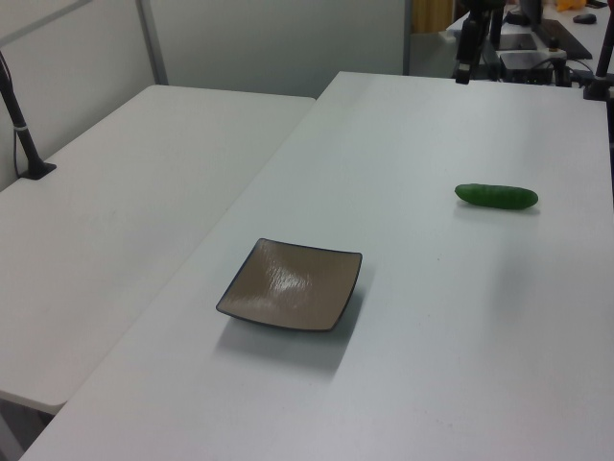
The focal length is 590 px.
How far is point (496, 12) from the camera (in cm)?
90.9
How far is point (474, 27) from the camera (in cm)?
89.4
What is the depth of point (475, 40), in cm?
90.0
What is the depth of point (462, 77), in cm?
95.3
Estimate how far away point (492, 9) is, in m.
0.903
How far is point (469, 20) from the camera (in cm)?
91.7
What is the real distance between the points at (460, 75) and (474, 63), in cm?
10.1
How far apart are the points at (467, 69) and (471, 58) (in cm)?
3.1
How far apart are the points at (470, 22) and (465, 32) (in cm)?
3.1
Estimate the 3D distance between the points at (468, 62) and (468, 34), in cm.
4.4
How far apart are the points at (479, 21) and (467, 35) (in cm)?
3.5
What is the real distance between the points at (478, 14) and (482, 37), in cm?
3.8
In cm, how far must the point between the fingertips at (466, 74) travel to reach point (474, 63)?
4.4
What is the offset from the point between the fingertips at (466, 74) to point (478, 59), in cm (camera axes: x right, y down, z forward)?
2.6, -3.2, 2.1
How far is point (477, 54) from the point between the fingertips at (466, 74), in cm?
4.9
